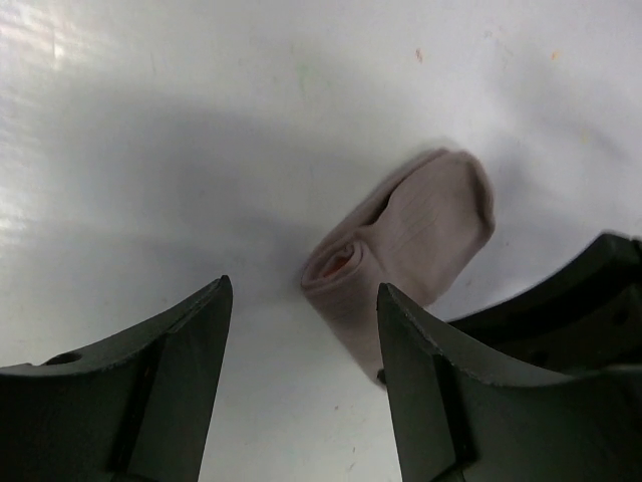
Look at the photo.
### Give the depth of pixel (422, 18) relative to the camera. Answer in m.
0.186 m

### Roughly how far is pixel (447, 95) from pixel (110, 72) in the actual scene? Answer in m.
0.159 m

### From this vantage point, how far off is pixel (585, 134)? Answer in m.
0.277 m

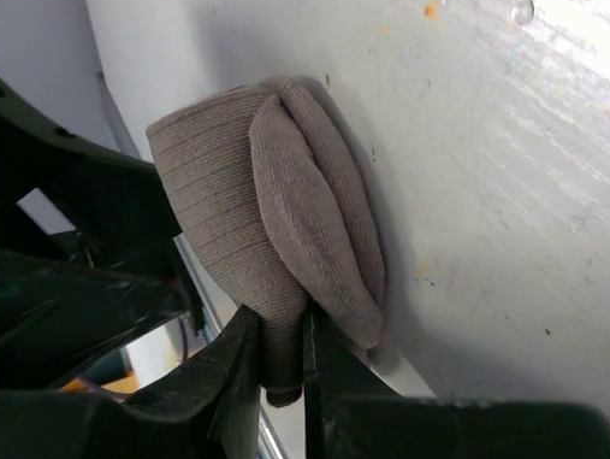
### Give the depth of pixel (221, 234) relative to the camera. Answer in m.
0.128 m

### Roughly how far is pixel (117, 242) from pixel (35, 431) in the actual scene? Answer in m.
0.205 m

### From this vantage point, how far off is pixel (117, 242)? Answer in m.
0.224 m

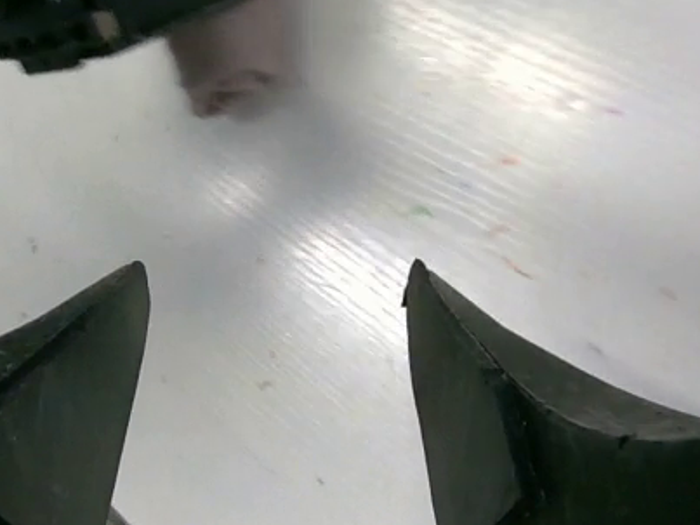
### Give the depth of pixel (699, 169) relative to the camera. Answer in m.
0.244 m

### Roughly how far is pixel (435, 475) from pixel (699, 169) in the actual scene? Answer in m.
0.176 m

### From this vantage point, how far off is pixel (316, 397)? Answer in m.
0.308 m

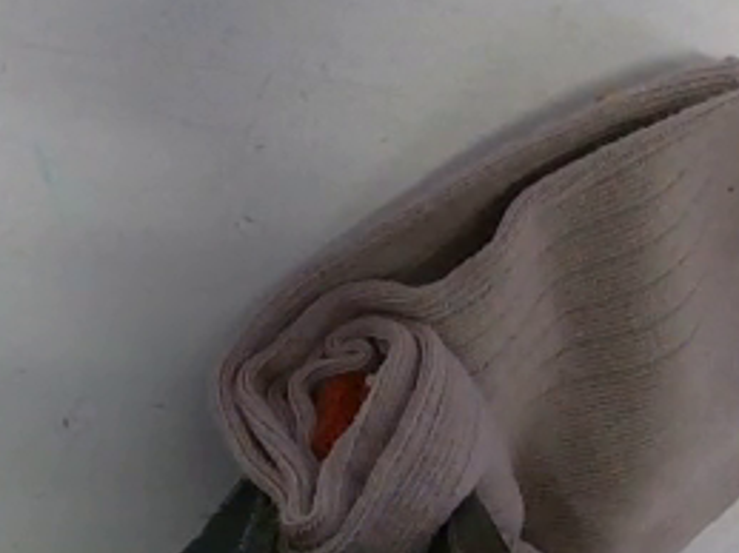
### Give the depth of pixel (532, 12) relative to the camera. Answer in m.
0.148 m

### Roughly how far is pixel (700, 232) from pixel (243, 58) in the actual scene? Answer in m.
0.071 m

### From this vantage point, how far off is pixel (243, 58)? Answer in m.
0.135 m

